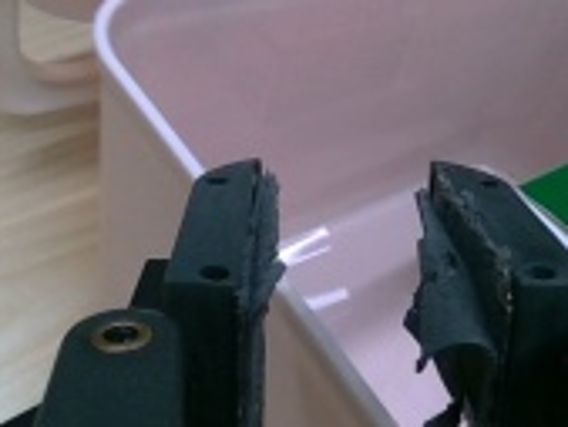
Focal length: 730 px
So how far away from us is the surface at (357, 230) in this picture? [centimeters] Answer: 30.2 cm.
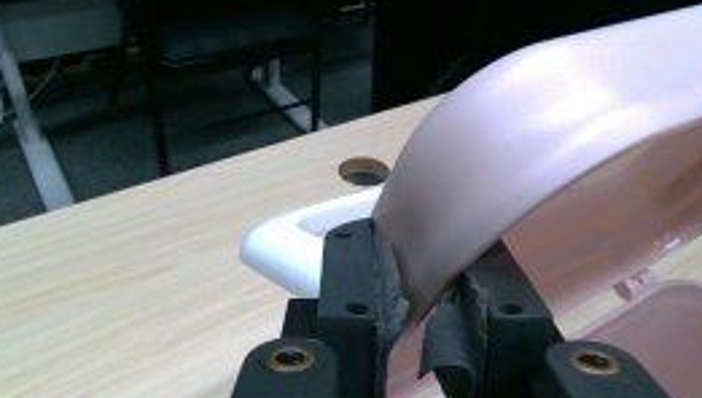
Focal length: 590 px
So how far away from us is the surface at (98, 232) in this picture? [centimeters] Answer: 47.4 cm.
